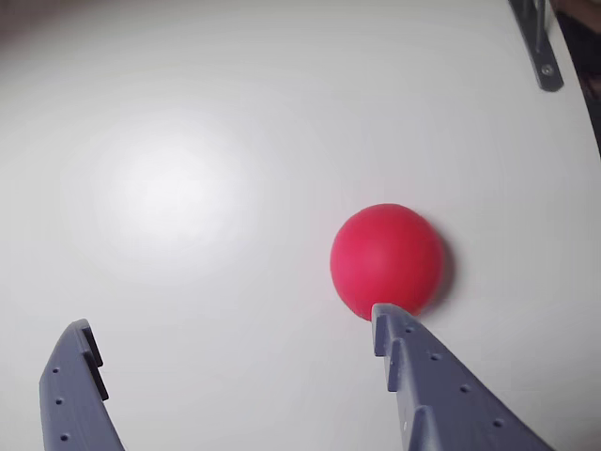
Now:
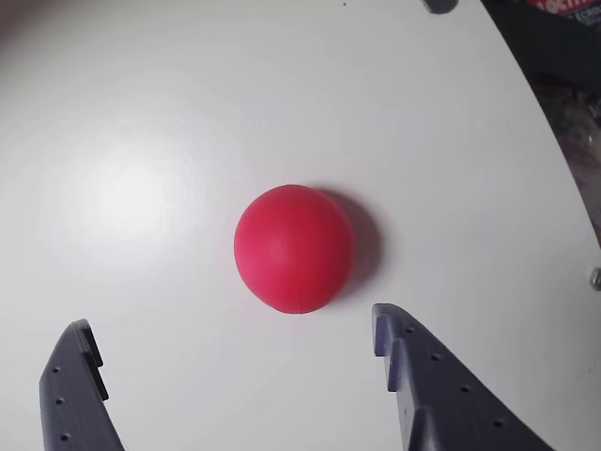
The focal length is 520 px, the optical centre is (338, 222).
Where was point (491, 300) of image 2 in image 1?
[539, 353]
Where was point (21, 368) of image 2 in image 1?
[59, 314]
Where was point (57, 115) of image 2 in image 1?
[175, 78]
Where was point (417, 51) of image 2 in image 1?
[526, 118]
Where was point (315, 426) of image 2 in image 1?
[355, 436]
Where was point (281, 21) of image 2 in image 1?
[415, 57]
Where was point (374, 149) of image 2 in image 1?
[473, 195]
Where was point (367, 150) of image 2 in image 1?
[467, 195]
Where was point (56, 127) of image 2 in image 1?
[171, 89]
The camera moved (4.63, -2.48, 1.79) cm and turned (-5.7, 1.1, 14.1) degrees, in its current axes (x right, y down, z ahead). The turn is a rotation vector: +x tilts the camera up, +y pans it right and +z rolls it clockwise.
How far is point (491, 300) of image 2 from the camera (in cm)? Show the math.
Match in image 1: (539, 353)
Lens distortion: too large to triangulate
Estimated depth ≈ 28.8 cm
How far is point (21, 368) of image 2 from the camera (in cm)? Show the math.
Match in image 1: (59, 314)
Lens distortion: too large to triangulate
Estimated depth ≈ 27.7 cm
